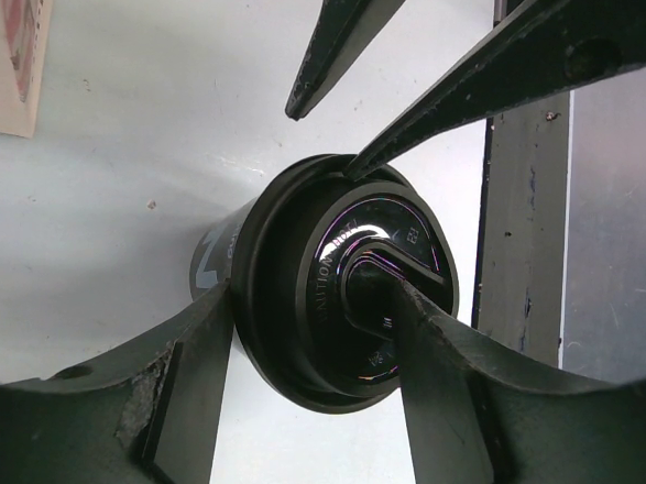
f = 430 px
Query: What's the depth of point [266, 459] in this frame? Tell me briefly.
Result: Maybe 23.2 cm.
Query: Which one is more distant from the lens: point [427, 54] or point [314, 11]? Answer in a sentence.
Result: Point [427, 54] is further away.
Query: Checking: how far is point [427, 54] from point [266, 459]? Tell me briefly.
Result: Roughly 29.5 cm in a straight line.
Query: please estimate depth for point [450, 296]
Answer in a sentence.
Result: That's 15.8 cm.
